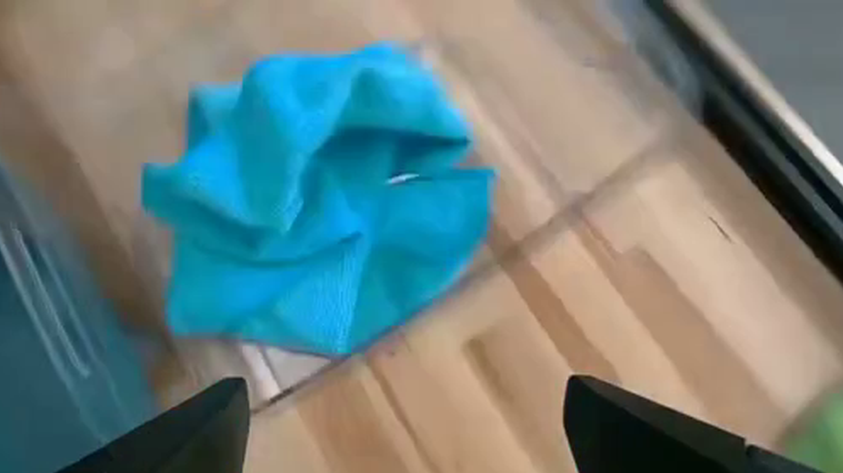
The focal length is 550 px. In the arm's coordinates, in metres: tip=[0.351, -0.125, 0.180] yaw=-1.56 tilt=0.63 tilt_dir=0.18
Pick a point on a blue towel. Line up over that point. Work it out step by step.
Blue towel: at (323, 246)
Where the gripper would land: (427, 431)
Gap right in the image ~ -0.050 m
Gap up in the image ~ 0.093 m
Image right, in the arm's axes = (cos(yaw), sin(yaw)) = (cos(-1.56), sin(-1.56)) = (0.011, -1.000)
Image up, in the arm's axes = (-sin(yaw), cos(yaw)) = (1.000, 0.011)
Move = gap right * image right + gap up * image up = -0.050 * (0.011, -1.000) + 0.093 * (1.000, 0.011) = (0.092, 0.051) m
New position = tip + move = (0.351, -0.125) + (0.092, 0.051) = (0.443, -0.074) m
Distance to move = sqrt(0.092**2 + 0.051**2) = 0.105 m
Already lined up (within 0.02 m)? 0.105 >= 0.02, so no
